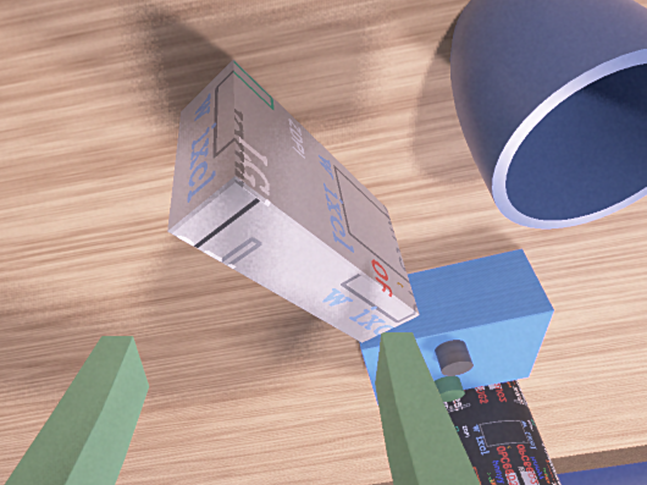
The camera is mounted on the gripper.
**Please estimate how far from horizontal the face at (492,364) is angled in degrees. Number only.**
0

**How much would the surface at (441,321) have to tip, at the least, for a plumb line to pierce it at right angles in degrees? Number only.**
90

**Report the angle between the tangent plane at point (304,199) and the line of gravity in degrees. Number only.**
0

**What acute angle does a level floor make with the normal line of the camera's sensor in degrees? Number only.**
42

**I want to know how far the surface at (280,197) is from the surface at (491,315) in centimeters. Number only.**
13

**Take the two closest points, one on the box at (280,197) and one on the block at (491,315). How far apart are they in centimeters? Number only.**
4

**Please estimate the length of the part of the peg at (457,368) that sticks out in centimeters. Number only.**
1

